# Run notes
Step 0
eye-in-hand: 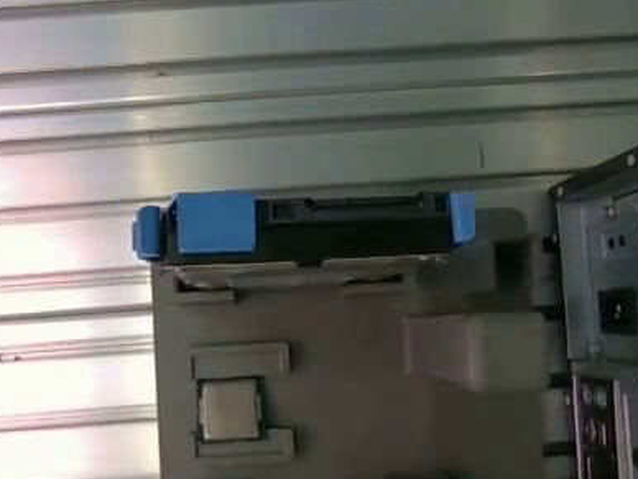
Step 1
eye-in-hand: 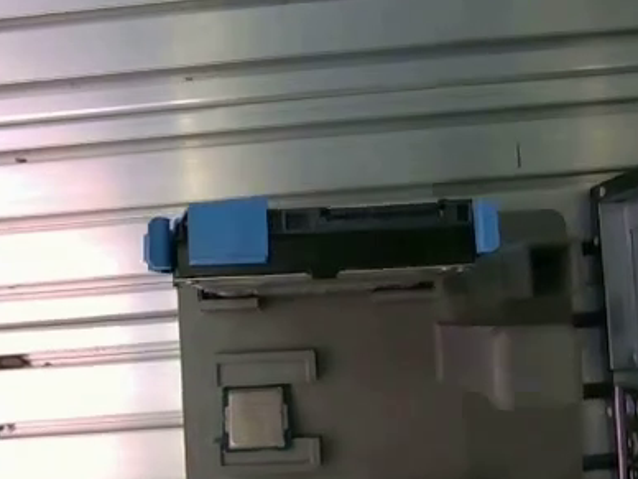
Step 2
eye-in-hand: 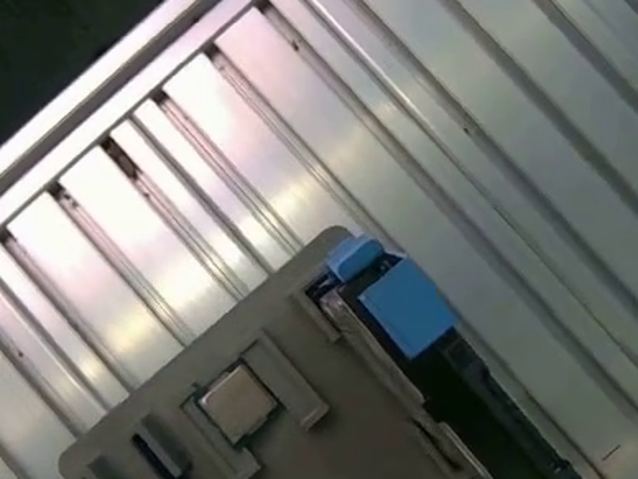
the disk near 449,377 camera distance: 20.7 centimeters
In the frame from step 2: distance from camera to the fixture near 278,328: 35.2 centimeters
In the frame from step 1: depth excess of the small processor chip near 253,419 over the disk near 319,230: 12.7 centimeters
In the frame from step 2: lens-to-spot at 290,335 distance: 35.2 centimeters
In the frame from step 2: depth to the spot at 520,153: 37.9 centimeters
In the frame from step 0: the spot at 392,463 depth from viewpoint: 36.1 centimeters
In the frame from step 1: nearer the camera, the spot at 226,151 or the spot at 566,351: the spot at 566,351
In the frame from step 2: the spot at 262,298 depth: 35.6 centimeters
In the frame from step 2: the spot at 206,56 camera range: 37.8 centimeters
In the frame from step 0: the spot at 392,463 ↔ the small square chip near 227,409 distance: 9.8 centimeters
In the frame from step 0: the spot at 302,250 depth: 22.3 centimeters
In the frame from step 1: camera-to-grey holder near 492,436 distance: 35.6 centimeters
